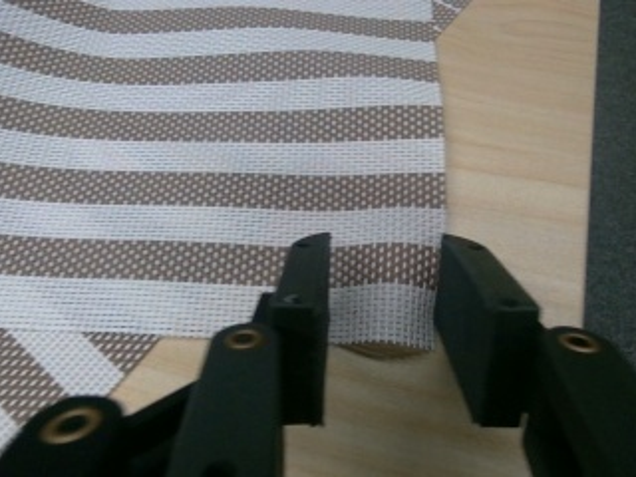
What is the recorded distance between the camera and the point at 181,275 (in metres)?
0.138

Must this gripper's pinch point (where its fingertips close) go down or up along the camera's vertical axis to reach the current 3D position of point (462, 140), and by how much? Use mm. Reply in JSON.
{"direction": "up", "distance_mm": 39}

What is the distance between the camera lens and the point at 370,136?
0.488 ft

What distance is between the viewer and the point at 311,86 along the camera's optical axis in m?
0.160

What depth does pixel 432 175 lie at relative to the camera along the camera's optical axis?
0.139 m

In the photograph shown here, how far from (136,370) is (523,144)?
0.139 meters

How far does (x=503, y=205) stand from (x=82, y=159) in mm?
146

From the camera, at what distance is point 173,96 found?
16.7cm

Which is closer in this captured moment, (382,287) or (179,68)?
(382,287)

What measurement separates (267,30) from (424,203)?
0.321 ft

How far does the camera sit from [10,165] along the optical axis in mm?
161

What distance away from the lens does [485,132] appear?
0.467 feet

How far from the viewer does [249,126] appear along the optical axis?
157 millimetres

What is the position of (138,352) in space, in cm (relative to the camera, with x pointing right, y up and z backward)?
(-5.3, -3.4, -13.0)

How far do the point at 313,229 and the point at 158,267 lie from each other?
0.165 feet

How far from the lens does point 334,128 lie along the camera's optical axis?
0.152 metres

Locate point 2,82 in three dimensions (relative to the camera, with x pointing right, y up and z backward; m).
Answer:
(-0.125, 0.062, -0.177)

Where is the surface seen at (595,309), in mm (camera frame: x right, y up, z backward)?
(525, -134, -786)

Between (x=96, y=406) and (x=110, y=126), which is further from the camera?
(x=110, y=126)

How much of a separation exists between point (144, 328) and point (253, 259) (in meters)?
0.038

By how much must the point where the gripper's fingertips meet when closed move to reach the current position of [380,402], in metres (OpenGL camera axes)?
(0.002, -0.039, -0.006)

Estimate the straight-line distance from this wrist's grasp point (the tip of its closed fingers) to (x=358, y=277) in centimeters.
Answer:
2.0

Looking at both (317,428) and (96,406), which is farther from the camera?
(317,428)

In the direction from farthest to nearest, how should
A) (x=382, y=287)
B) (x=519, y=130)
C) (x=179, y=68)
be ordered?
(x=179, y=68) → (x=519, y=130) → (x=382, y=287)

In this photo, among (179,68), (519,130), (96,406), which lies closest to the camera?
(96,406)

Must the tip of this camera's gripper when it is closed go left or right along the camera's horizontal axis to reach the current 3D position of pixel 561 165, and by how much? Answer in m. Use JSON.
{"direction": "right", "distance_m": 0.065}

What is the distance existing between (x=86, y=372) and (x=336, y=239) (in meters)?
0.082
